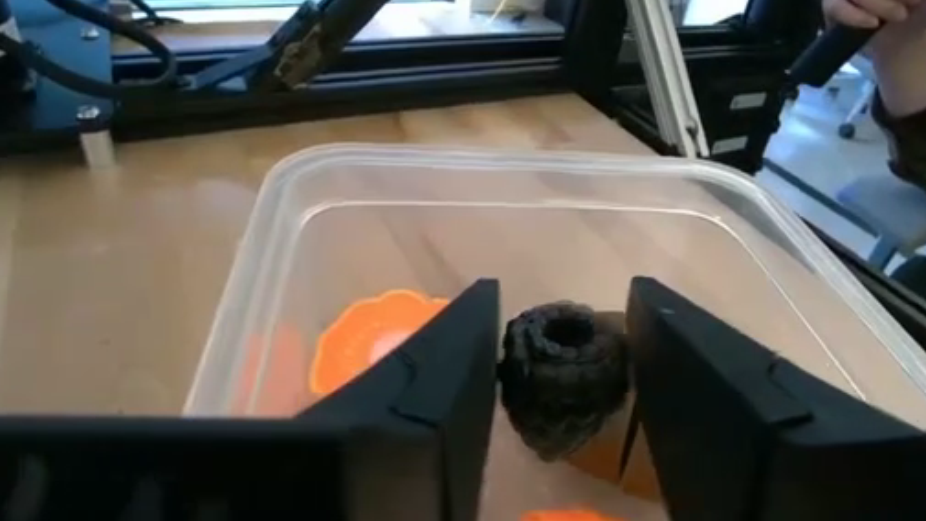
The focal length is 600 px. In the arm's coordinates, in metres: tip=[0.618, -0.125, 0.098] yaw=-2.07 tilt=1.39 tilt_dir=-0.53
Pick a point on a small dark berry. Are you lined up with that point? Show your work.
Small dark berry: at (560, 375)
Where the gripper would land if it went straight down: (566, 304)
Gap right in the picture ≈ -0.003 m
Gap up in the picture ≈ -0.016 m
Picture right, in the arm's axes = (cos(yaw), sin(yaw)) = (cos(-2.07), sin(-2.07)) = (-0.479, -0.878)
Picture up, in the arm's axes = (-sin(yaw), cos(yaw)) = (0.878, -0.479)
Move = gap right × picture right + gap up × picture up = -0.003 × (-0.479, -0.878) + (-0.016) × (0.878, -0.479) = (-0.013, 0.010) m
Goal = tip + move = (0.618, -0.125) + (-0.013, 0.010) = (0.605, -0.115) m
Length of the move = √((-0.013)² + 0.010²) = 0.016 m
Lined up (within 0.02 m)? 0.016 < 0.02, so yes
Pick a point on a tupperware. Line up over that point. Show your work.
Tupperware: at (286, 232)
Where the gripper would land if it went straight down: (566, 304)
Gap right in the picture ≈ -0.069 m
Gap up in the picture ≈ 0.051 m
Picture right, in the arm's axes = (cos(yaw), sin(yaw)) = (cos(-2.07), sin(-2.07)) = (-0.479, -0.878)
Picture up, in the arm's axes = (-sin(yaw), cos(yaw)) = (0.878, -0.479)
Move = gap right × picture right + gap up × picture up = -0.069 × (-0.479, -0.878) + 0.051 × (0.878, -0.479) = (0.078, 0.036) m
Goal = tip + move = (0.618, -0.125) + (0.078, 0.036) = (0.696, -0.089) m
Length of the move = √(0.078² + 0.036²) = 0.086 m
Lined up before moving (within 0.02 m)? 0.086 ≥ 0.02, so no
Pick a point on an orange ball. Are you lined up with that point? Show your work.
Orange ball: at (378, 336)
Where the gripper would land if it went straight down: (566, 304)
Gap right in the picture ≈ -0.044 m
Gap up in the picture ≈ 0.052 m (measured in the arm's xy plane; from this camera angle, the point appears below the landing spot)
Picture right, in the arm's axes = (cos(yaw), sin(yaw)) = (cos(-2.07), sin(-2.07)) = (-0.479, -0.878)
Picture up, in the arm's axes = (-sin(yaw), cos(yaw)) = (0.878, -0.479)
Move = gap right × picture right + gap up × picture up = -0.044 × (-0.479, -0.878) + 0.052 × (0.878, -0.479) = (0.067, 0.014) m
Goal = tip + move = (0.618, -0.125) + (0.067, 0.014) = (0.685, -0.111) m
Length of the move = √(0.067² + 0.014²) = 0.068 m
Lined up (within 0.02 m)? 0.068 ≥ 0.02, so no
